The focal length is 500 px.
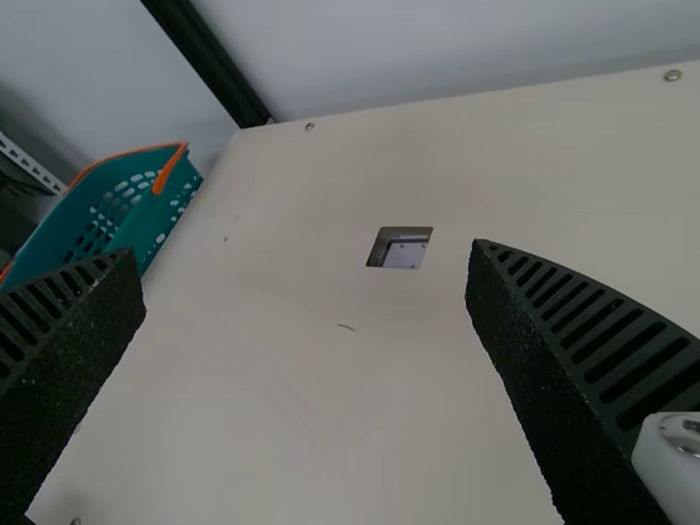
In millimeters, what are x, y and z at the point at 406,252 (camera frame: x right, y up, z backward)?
(55, 10, -495)

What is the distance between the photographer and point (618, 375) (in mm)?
74

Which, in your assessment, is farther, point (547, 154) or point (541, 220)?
point (547, 154)

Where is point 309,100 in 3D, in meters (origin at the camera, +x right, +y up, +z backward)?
(-0.064, 0.252, -0.765)

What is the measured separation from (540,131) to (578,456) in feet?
1.586

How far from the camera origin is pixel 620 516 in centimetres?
6.5

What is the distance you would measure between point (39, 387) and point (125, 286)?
3.3 centimetres

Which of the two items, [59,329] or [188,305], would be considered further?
[188,305]

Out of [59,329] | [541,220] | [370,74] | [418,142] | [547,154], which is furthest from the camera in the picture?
[370,74]

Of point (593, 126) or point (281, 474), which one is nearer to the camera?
point (281, 474)

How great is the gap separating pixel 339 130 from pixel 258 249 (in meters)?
0.203

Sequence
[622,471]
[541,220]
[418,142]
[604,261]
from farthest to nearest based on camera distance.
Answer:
1. [418,142]
2. [541,220]
3. [604,261]
4. [622,471]

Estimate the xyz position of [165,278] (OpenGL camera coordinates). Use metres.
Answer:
(-0.253, -0.022, -0.669)

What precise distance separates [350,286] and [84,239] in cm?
59.2

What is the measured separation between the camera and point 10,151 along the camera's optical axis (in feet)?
3.589

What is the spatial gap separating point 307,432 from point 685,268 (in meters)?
0.322

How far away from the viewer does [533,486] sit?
329mm

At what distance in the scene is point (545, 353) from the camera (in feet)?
0.274

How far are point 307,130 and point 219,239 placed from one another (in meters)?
0.204

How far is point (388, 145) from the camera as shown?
0.606 metres

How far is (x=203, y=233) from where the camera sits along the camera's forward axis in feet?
2.253

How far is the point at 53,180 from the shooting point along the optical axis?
1177mm

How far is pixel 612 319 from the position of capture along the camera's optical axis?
0.082 meters
